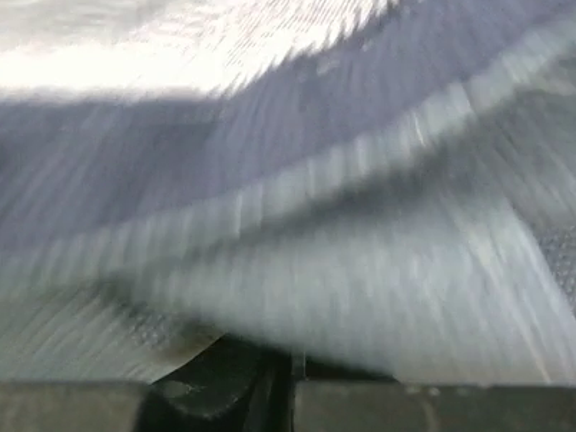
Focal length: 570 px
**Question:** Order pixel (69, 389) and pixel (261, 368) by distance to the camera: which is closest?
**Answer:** pixel (69, 389)

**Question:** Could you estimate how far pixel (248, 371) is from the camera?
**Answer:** 8.5 centimeters

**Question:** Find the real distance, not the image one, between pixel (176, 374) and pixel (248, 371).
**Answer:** 1.1 centimeters

